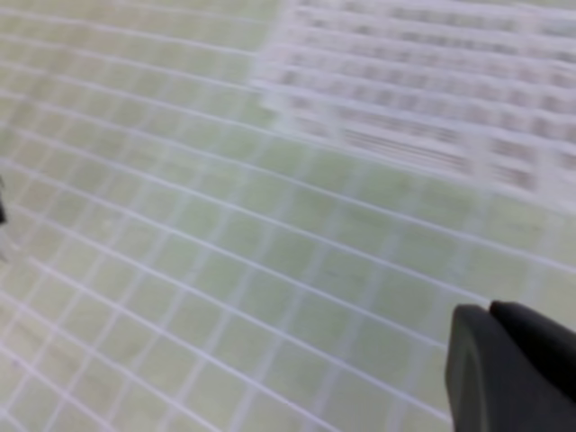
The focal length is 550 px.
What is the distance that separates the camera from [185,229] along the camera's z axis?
46.9 centimetres

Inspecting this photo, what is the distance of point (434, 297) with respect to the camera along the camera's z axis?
37.1cm

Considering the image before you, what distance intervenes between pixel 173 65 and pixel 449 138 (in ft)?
1.039

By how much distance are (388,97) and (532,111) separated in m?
0.118

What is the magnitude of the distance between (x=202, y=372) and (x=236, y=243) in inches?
4.12

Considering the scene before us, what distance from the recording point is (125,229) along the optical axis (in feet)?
1.611

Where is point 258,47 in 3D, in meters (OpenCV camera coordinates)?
(-0.019, -0.180, 0.538)

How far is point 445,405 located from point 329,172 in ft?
0.647

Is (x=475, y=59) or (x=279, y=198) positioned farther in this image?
(x=279, y=198)

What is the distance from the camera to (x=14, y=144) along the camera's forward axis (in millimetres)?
599

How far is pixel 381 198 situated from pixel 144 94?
0.935 feet

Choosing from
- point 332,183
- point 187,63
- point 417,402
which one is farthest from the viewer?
point 187,63

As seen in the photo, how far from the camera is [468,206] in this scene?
1.282ft

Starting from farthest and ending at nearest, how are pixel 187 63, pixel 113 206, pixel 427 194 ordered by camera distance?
pixel 187 63, pixel 113 206, pixel 427 194

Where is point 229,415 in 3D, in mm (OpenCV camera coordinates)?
(-34, 128, 383)

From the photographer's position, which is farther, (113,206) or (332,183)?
(113,206)

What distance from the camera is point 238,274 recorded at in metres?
0.431

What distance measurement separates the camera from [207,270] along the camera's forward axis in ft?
1.453

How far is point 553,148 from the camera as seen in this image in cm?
32.1

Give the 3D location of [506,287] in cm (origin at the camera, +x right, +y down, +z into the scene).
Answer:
(14.8, 3.6, 35.8)

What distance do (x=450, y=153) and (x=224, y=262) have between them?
7.49 inches

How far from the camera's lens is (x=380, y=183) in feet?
1.392

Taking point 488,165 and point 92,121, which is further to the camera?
point 92,121
